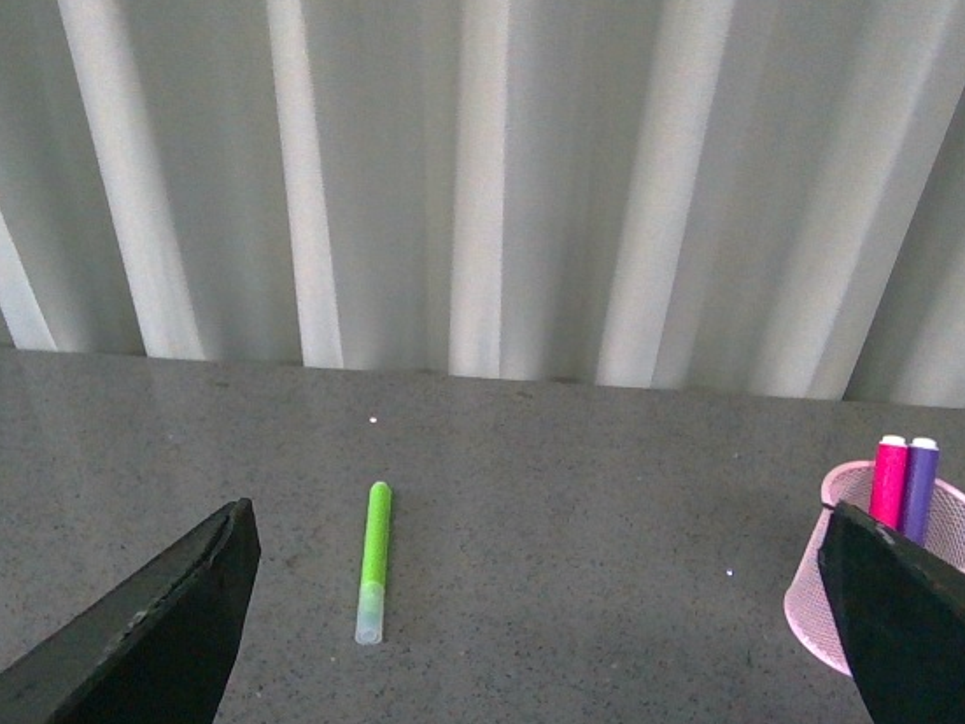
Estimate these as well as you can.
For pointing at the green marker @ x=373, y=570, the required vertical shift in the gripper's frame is down.
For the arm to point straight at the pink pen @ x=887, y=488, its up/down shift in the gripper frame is 16.1 cm down.
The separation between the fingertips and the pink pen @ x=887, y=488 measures 34.0 cm.
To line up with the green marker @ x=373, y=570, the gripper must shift left.
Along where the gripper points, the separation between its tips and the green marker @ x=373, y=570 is 25.3 cm.
